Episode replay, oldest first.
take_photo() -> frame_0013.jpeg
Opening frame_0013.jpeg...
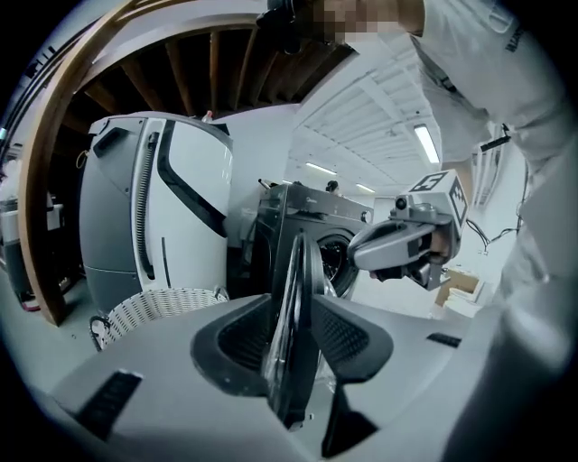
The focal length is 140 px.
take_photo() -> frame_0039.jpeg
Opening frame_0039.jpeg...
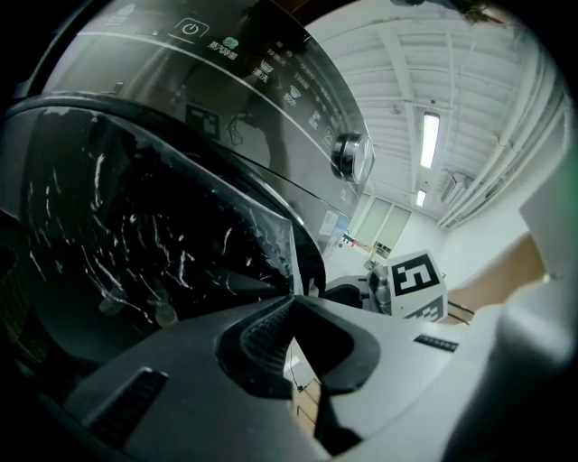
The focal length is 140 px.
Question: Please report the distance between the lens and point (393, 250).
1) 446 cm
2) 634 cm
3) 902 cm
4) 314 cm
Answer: 1

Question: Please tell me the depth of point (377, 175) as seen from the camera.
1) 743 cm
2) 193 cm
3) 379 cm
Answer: 3

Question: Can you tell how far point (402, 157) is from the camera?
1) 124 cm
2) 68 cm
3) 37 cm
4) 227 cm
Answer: 4

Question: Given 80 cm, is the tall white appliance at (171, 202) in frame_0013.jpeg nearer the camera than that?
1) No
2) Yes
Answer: 2

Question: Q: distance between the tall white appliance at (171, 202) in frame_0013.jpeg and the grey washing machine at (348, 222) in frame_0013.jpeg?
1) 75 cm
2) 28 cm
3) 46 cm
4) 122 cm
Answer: 1

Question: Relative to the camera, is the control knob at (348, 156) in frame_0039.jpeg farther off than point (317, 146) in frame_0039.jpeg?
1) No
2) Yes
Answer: 2

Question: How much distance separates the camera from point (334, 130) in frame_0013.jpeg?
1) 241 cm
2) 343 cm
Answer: 1

